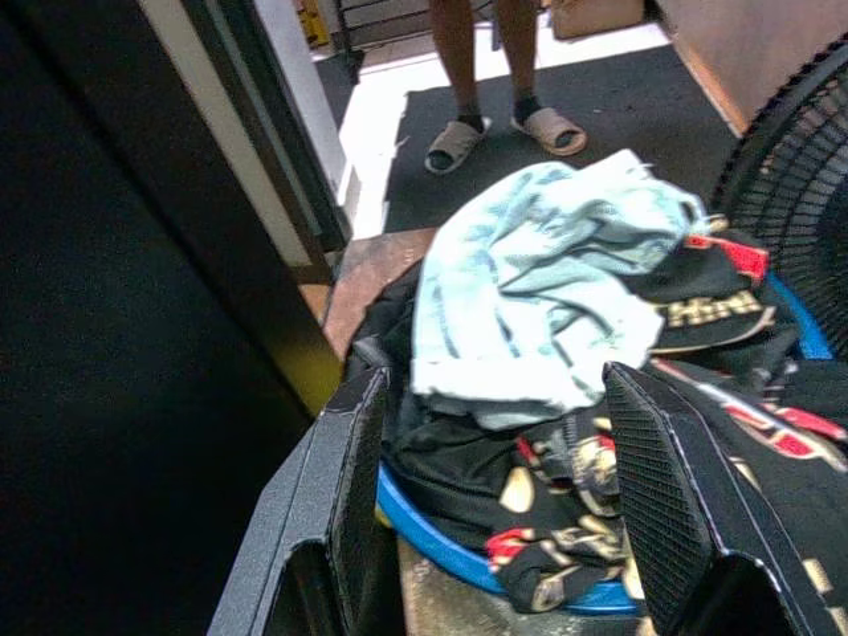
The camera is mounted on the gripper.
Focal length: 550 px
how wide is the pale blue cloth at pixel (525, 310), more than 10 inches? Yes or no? No.
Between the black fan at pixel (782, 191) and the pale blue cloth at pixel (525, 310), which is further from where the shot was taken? The black fan.
